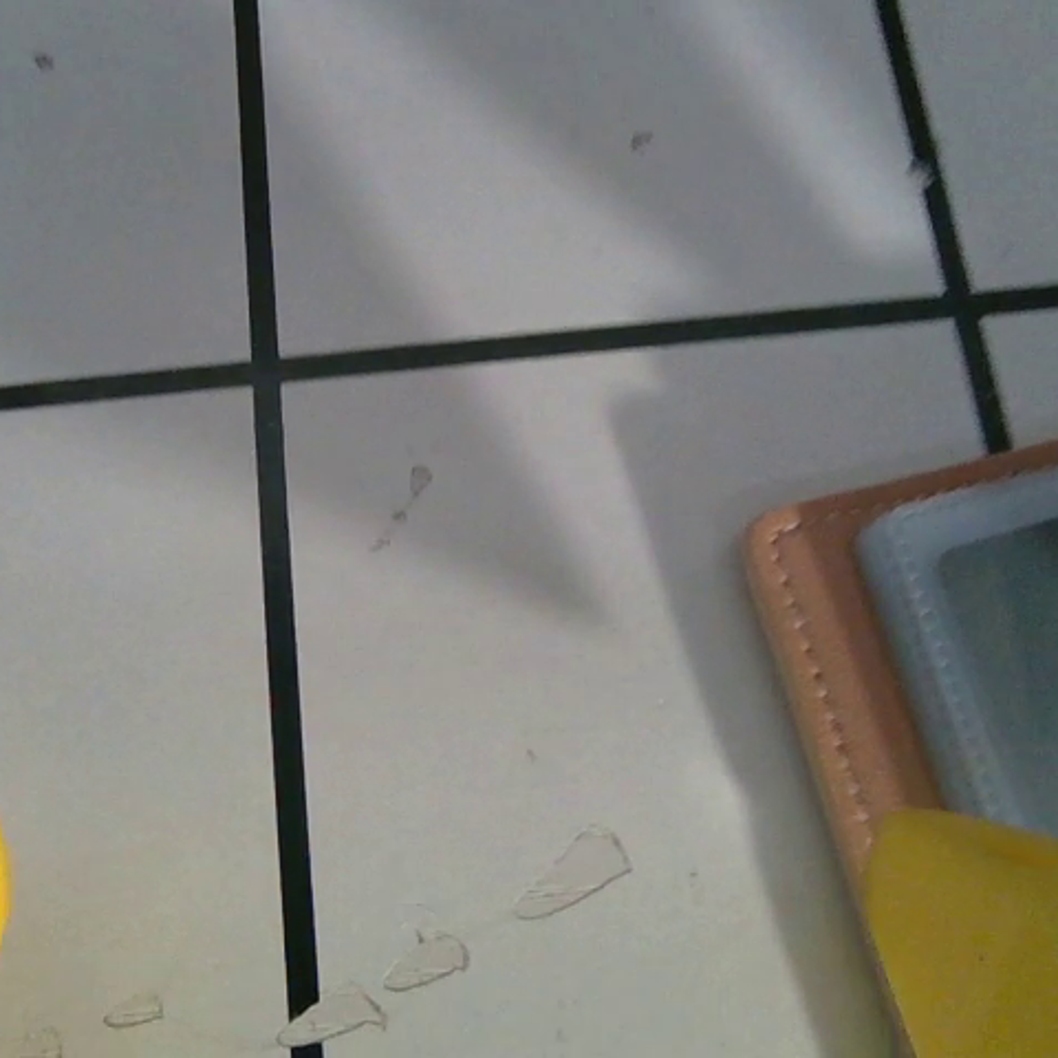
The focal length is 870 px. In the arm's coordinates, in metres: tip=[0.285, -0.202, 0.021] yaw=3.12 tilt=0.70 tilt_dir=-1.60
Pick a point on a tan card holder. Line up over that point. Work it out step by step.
Tan card holder: at (858, 732)
Where the gripper would land: (432, 836)
Error right in the image ~ 0.053 m
Error up in the image ~ 0.012 m
Image right, in the arm's axes = (cos(yaw), sin(yaw)) = (cos(3.12), sin(3.12)) = (-1.000, 0.022)
Image up, in the arm's axes = (-sin(yaw), cos(yaw)) = (-0.022, -1.000)
Move = error right * image right + error up * image up = 0.053 * (-1.000, 0.022) + 0.012 * (-0.022, -1.000) = (-0.053, -0.011) m
Goal = tip + move = (0.285, -0.202) + (-0.053, -0.011) = (0.232, -0.213) m
Length of the move = sqrt((-0.053)**2 + (-0.011)**2) = 0.054 m
Lined up already (within 0.02 m)? 0.054 >= 0.02, so no
